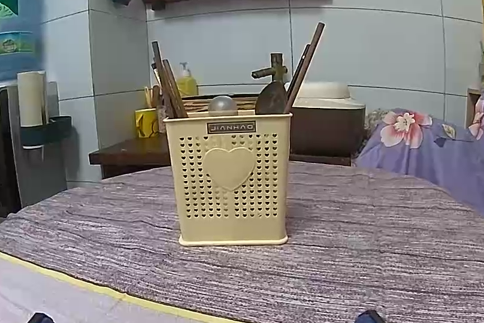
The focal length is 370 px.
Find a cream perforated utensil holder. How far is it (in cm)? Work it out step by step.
Position in the image: (228, 162)
Opposite edges: (228, 116), (230, 244)
Apparent span = sqrt((230 - 228)^2 + (244 - 116)^2) = 128 px
Actual span ≈ 15.2 cm
Depth = focal length * actual span / apparent span = 370 * 15.2 / 128 = 43.9 cm
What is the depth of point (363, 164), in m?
0.869
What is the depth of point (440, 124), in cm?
78.4
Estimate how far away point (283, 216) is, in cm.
42.9
